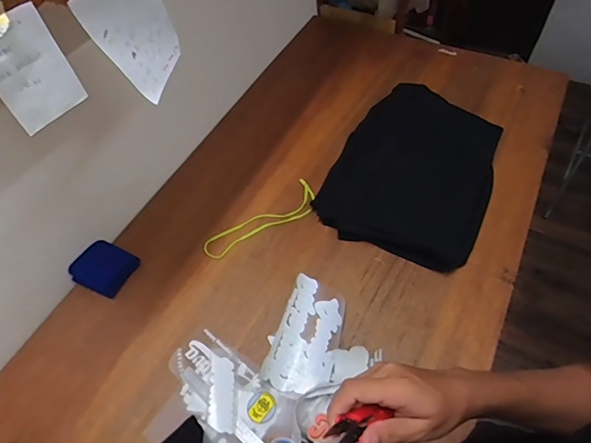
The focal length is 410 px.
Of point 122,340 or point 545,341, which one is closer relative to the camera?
point 122,340

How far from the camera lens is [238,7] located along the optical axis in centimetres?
167.3

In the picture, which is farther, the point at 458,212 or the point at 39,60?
the point at 458,212

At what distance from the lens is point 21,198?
932 mm

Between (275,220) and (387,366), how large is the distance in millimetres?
700

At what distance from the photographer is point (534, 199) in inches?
39.98

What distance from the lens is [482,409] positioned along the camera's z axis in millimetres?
361

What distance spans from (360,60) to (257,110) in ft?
1.25

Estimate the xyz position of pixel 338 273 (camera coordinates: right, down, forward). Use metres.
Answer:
(0.101, 0.120, 0.934)

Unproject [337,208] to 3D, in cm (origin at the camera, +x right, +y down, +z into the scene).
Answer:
(10.6, -3.3, 101.5)

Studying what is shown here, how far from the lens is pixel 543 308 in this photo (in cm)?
165.0

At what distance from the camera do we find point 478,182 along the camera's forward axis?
1014mm

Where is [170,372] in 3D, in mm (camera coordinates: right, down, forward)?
(-250, 307, 846)

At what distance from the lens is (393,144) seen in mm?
1087

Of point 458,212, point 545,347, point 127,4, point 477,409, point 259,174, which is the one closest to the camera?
point 477,409

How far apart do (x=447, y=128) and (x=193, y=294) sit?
2.540 ft

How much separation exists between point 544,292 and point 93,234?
1.72 m

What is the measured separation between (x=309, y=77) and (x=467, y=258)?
768mm

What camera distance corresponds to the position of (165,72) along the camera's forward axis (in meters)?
0.57

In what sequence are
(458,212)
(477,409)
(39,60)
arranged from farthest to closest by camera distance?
(458,212) → (39,60) → (477,409)

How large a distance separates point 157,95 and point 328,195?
1.859 ft

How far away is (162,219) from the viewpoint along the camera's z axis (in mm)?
1058

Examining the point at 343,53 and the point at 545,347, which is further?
the point at 545,347
